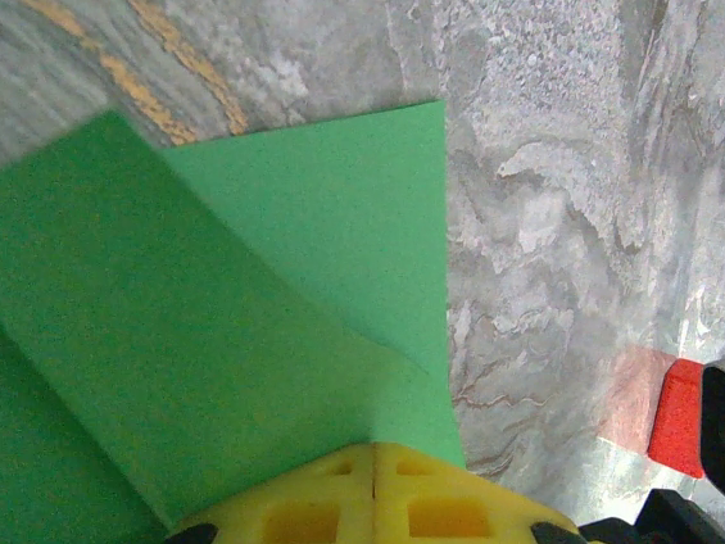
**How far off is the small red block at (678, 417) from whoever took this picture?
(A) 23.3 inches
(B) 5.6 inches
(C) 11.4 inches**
C

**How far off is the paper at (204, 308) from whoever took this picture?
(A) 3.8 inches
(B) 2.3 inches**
B

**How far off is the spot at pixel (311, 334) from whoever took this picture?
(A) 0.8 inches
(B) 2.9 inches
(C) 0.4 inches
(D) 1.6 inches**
B

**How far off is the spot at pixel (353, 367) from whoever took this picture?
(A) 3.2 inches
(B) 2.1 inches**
A

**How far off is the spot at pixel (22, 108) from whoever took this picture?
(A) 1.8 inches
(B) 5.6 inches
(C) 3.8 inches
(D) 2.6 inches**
A

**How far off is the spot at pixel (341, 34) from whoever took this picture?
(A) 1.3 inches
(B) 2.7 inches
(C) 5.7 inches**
B

